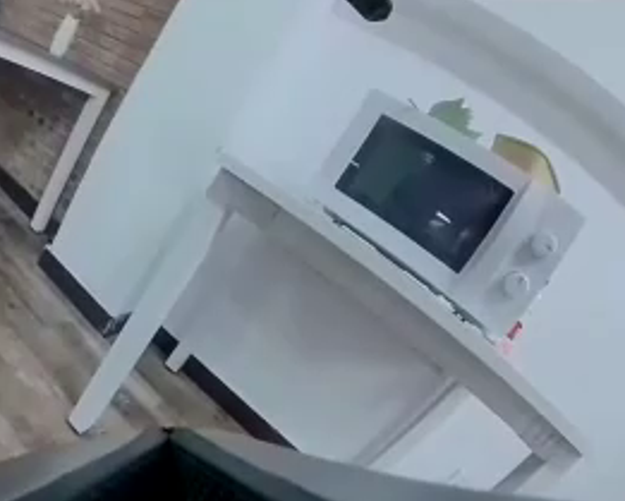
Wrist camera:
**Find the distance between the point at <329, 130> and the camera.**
114 cm

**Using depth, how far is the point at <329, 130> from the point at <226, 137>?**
33 cm

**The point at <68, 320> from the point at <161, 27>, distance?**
120 cm

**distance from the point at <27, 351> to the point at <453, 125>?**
123 cm

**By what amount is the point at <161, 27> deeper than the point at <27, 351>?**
44 cm

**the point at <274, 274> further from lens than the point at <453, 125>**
yes

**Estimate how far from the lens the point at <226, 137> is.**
100 cm

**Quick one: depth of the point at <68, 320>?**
101 cm

